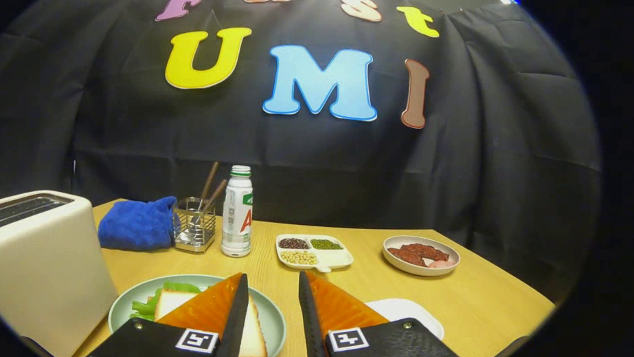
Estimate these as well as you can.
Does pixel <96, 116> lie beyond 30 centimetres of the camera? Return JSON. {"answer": true}
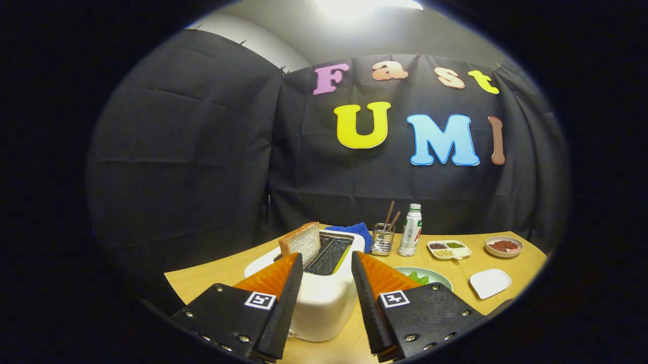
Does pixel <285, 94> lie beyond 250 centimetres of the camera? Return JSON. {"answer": false}
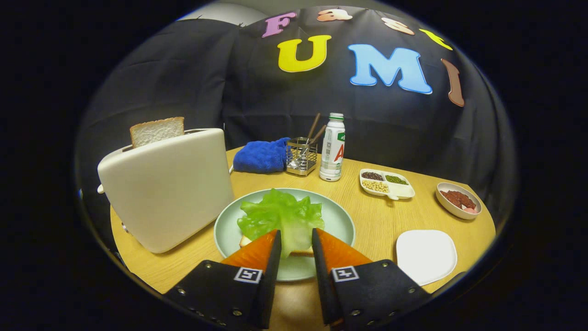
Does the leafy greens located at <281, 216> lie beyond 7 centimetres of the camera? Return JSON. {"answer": true}
